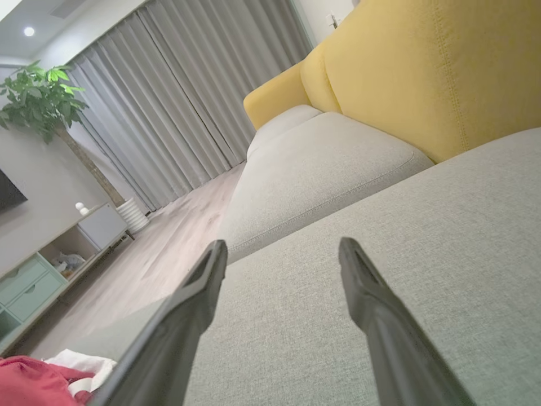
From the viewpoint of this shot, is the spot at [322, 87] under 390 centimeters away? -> yes
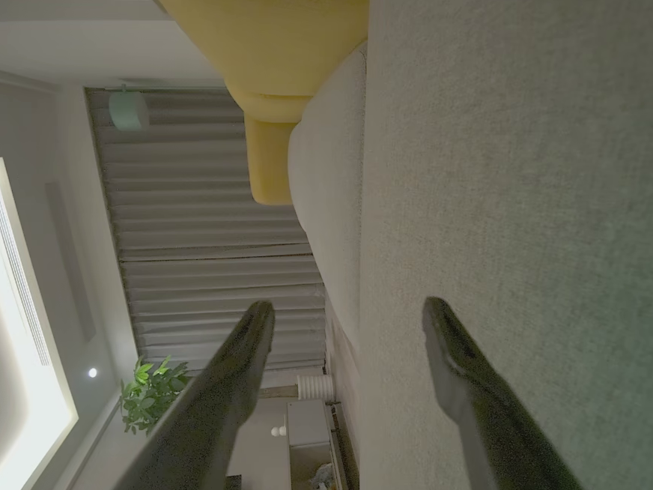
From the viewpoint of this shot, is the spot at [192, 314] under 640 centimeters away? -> yes
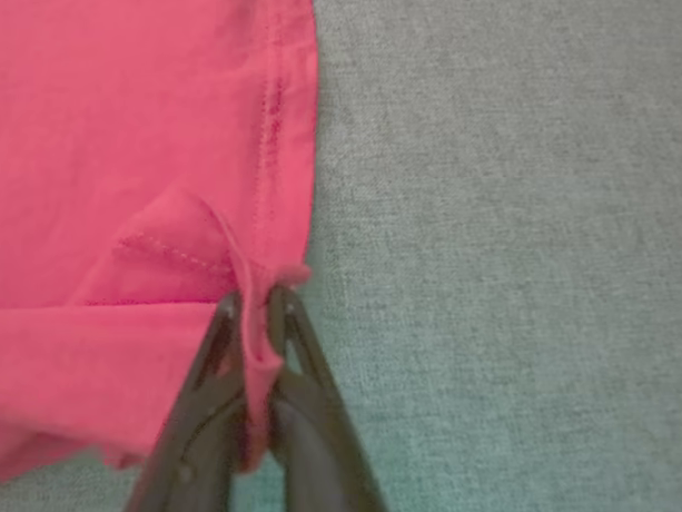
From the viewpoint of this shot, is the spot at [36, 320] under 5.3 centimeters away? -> no
